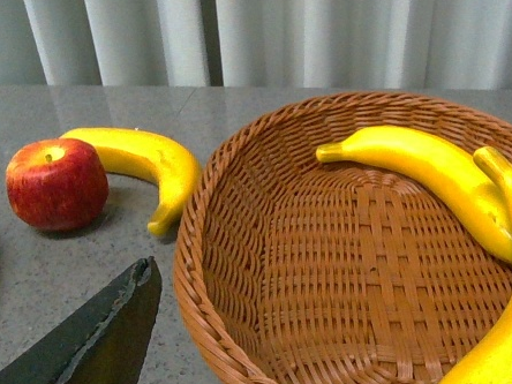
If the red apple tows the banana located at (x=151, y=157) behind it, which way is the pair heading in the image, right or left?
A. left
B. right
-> A
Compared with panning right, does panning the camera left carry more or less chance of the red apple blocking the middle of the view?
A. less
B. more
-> B
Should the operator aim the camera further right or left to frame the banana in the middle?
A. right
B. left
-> B
